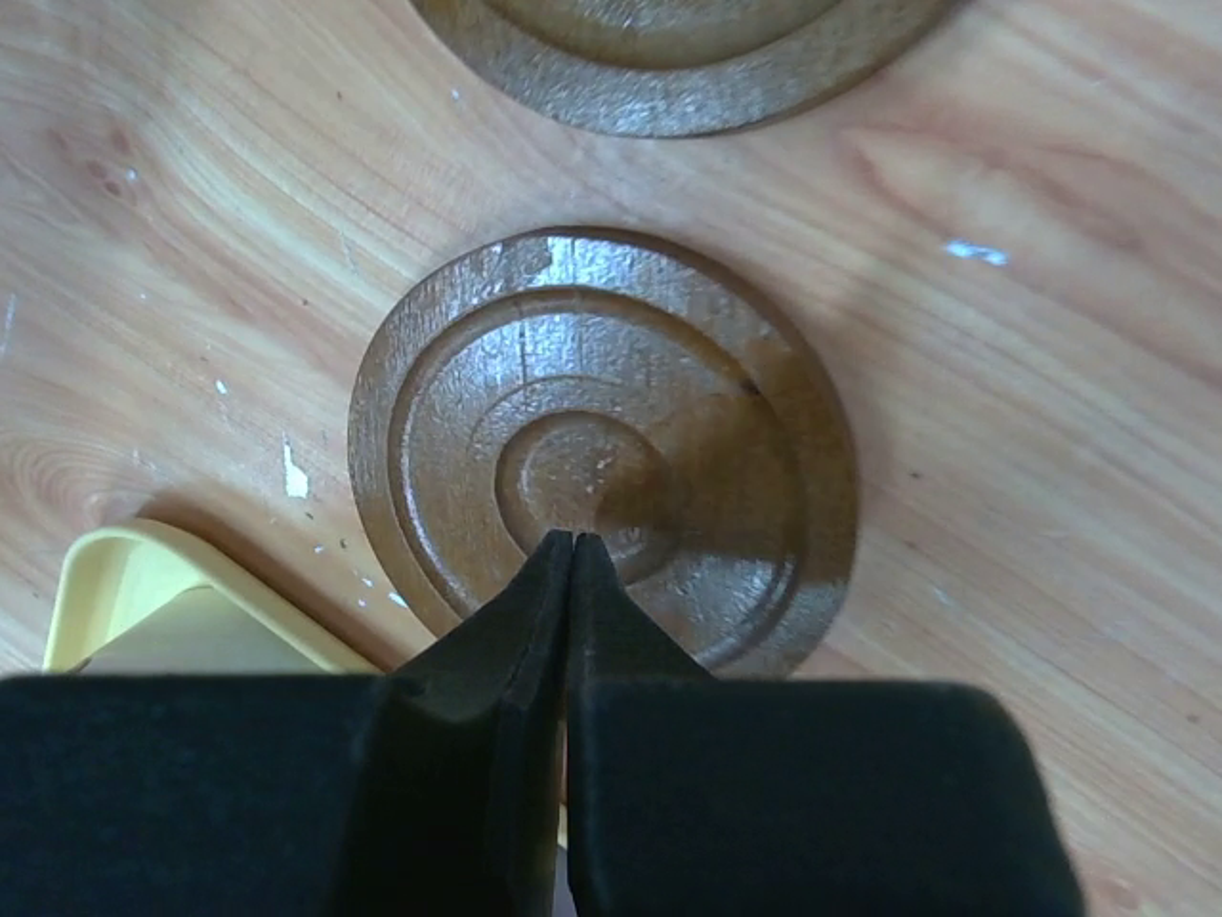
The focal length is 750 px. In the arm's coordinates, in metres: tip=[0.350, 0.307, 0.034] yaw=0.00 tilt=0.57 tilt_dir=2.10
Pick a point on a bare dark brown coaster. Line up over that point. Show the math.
Bare dark brown coaster: at (583, 381)
Going straight down, the gripper lands at: (598, 517)
Error right in the image ≈ 0.000 m
Error up in the image ≈ 0.034 m
Image right, in the arm's axes = (cos(yaw), sin(yaw)) = (cos(0.00), sin(0.00)) = (1.000, 0.000)
Image up, in the arm's axes = (-sin(yaw), cos(yaw)) = (0.000, 1.000)
Move = error right × image right + error up × image up = 0.000 × (1.000, 0.000) + 0.034 × (0.000, 1.000) = (0.000, 0.034) m
Target = tip + move = (0.350, 0.307) + (0.000, 0.034) = (0.350, 0.341) m
Distance to move = √(0.000² + 0.034²) = 0.034 m
Lined up before moving (within 0.02 m)? 0.034 ≥ 0.02, so no
